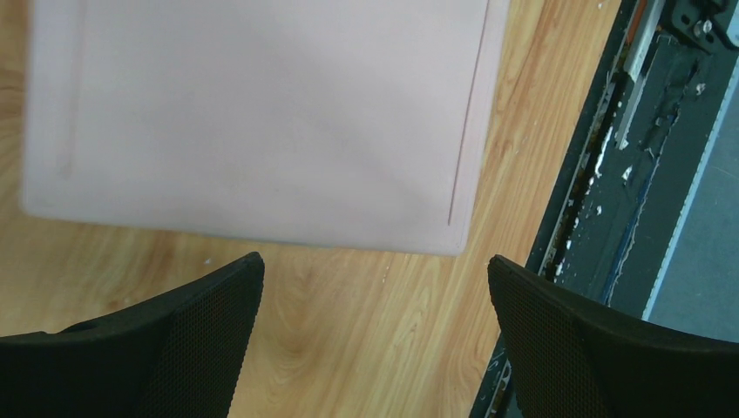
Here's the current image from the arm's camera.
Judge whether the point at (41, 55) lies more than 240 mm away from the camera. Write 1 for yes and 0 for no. 0
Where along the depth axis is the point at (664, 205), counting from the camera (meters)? 0.351 m
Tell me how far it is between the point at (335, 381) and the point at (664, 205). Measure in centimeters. 33.8 cm
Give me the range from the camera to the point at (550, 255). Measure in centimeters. 32.8 cm
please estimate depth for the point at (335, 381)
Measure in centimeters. 27.5 cm
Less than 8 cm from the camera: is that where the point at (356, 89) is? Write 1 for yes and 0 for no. 0
